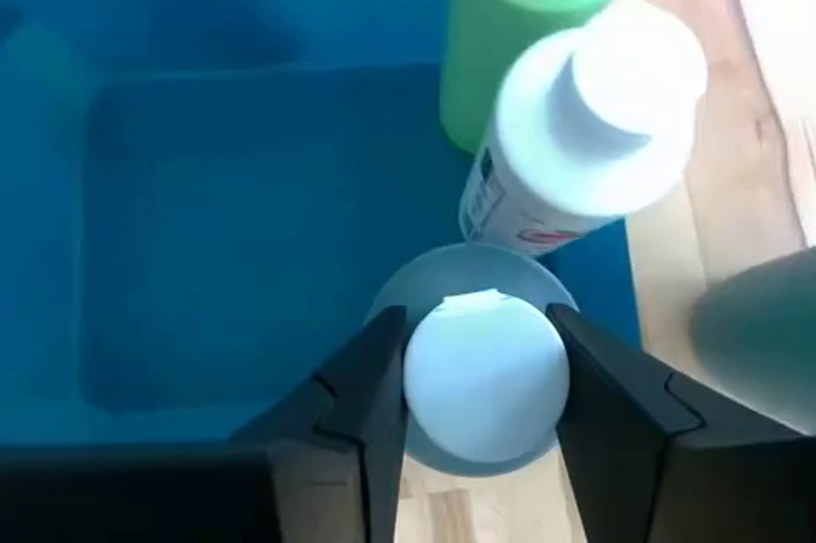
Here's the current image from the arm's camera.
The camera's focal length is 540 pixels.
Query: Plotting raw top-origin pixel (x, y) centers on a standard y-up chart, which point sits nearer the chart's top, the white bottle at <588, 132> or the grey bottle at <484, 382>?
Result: the grey bottle
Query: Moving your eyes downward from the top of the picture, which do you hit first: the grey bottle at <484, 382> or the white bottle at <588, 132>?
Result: the white bottle
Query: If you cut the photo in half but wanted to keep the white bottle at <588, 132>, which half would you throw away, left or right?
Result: left
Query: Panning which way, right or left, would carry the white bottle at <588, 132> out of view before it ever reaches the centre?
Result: left
